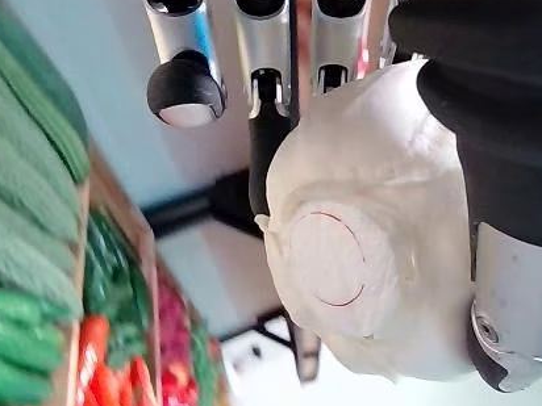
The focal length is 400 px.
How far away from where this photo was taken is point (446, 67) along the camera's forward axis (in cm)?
6.5

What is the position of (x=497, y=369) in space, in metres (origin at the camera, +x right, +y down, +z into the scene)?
(0.064, 0.047, 0.108)

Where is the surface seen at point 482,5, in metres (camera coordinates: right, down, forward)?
(0.028, -0.026, 0.050)

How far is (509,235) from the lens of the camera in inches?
3.20

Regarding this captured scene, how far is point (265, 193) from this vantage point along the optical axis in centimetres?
14.3

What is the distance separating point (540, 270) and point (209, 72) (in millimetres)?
119

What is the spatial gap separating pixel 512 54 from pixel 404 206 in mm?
59

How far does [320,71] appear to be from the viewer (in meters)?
0.14

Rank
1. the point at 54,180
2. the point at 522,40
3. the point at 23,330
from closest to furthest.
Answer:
the point at 522,40 < the point at 23,330 < the point at 54,180

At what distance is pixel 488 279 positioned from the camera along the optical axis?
9.3cm

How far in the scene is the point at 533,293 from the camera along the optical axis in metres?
0.09

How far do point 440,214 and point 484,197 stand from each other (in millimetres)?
23

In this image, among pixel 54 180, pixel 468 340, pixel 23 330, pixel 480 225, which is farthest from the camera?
pixel 54 180

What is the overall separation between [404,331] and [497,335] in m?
0.03

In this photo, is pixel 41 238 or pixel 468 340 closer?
pixel 468 340

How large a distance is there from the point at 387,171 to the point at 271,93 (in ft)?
0.19

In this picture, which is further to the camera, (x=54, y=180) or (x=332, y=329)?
(x=54, y=180)

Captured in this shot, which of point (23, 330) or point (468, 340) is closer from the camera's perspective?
point (468, 340)

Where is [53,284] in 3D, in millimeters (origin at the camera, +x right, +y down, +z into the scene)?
(-223, 84, 439)

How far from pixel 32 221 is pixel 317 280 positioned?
408mm

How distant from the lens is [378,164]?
0.355 feet

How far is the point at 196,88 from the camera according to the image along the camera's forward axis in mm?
141

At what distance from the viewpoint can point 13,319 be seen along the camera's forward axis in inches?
15.17
